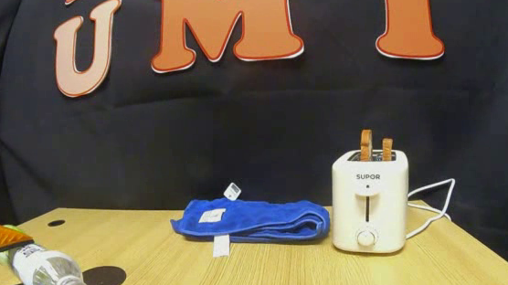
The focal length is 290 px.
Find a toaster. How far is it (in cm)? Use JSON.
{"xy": [369, 201], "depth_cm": 42.2}
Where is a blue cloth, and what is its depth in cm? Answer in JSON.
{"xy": [251, 220], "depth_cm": 56.9}
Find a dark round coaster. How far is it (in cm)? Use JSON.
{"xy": [104, 279], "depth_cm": 38.0}
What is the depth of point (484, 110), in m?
0.524
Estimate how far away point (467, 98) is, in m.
0.526
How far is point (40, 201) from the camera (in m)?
0.750
